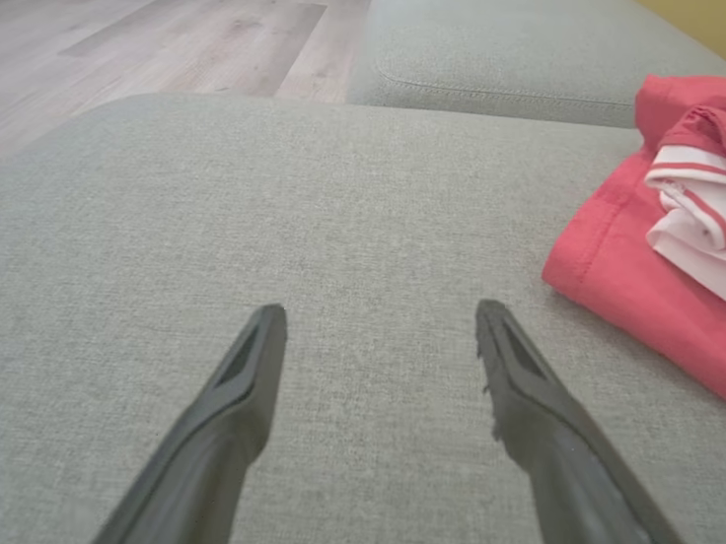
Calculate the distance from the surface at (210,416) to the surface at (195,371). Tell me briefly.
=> About 119 mm, straight-line.
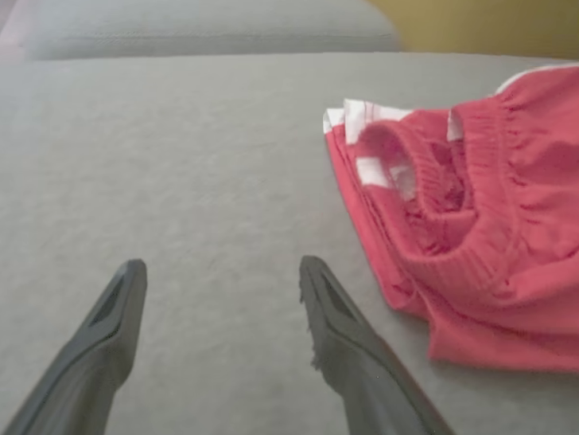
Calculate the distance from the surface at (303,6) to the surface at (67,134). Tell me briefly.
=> About 475 mm, straight-line.
